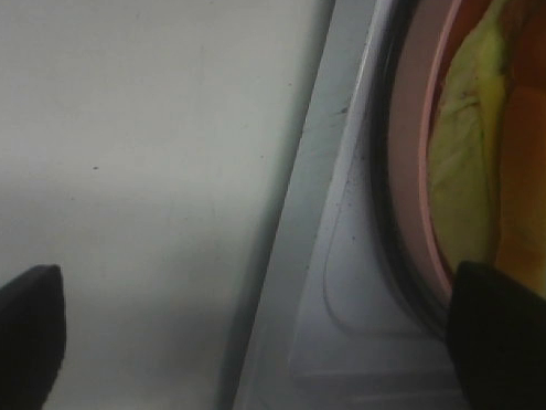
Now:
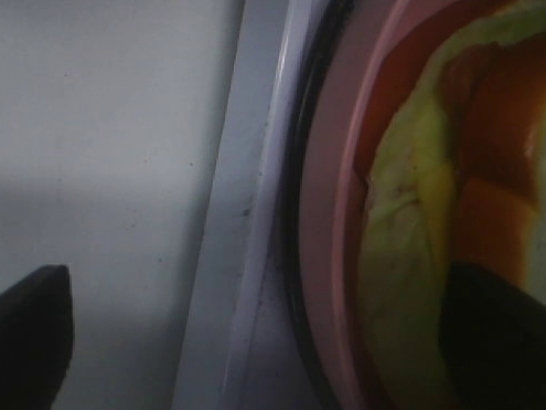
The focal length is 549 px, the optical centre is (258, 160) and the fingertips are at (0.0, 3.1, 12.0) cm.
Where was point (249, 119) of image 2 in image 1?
[349, 42]
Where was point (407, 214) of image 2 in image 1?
[468, 113]
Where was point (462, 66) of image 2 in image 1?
[517, 5]
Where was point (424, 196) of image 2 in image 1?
[482, 99]
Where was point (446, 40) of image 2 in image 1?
out of view
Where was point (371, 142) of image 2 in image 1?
[449, 55]
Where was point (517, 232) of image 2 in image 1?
out of view
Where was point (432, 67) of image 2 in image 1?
[496, 4]
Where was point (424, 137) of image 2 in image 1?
[485, 56]
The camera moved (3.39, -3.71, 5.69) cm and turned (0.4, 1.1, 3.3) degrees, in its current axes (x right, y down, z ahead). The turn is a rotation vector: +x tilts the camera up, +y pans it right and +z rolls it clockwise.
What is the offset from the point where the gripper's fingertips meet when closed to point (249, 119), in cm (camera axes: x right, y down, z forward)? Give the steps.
Match in image 1: (349, 42)
Lens distortion: small
With the camera's turn undone = (349, 42) rotated by (-0.4, -1.1, -3.3) degrees = (331, 42)
Parallax in x = 331 − 249 = 82 px
Pixels from centre = 331 − 258 = 73 px
Depth = (focal length × move right − pixels from centre × move ahead) ÷ parallax = (549 × 3.39 − 73 × 5.69) ÷ 82 = (1861.11 − 415.37) ÷ 82 = 1445.74 ÷ 82 = 17.6 cm
Right of the camera = (x − centre x) × depth ÷ focal length = (249 − 258) × 17.6 ÷ 549 = -0.3 cm
Down from the camera = (y − centre y) × depth ÷ focal length = (119 − 160) × 17.6 ÷ 549 = -1.3 cm
Offset = (right, down, depth) − fingertips = (-0.3, -1.3, 17.6) − (0.0, 3.1, 12.0) = (-0.3, -4.4, 5.6) cm
Between the fingers? no
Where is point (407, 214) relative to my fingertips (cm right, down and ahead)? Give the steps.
Match in image 1: (468, 113)
Lens distortion: small
With the camera's turn undone = (468, 113) rotated by (-0.4, -1.1, -3.3) degrees = (453, 106)
Parallax in y = 106 − 214 = -108 px
Pixels from centre = 106 − 160 = -54 px
Depth = (focal length × move down − pixels from centre × move ahead) ÷ parallax = (549 × (-3.71) − (-54) × 5.69) ÷ (-108) = (-2036.79 − (-307.26)) ÷ (-108) = -1729.53 ÷ (-108) = 16.0 cm
Right of the camera = (x − centre x) × depth ÷ focal length = (407 − 258) × 16.0 ÷ 549 = 4.3 cm
Down from the camera = (y − centre y) × depth ÷ focal length = (214 − 160) × 16.0 ÷ 549 = 1.6 cm
Offset = (right, down, depth) − fingertips = (4.3, 1.6, 16.0) − (0.0, 3.1, 12.0) = (4.3, -1.5, 4.0) cm
Between the fingers? no
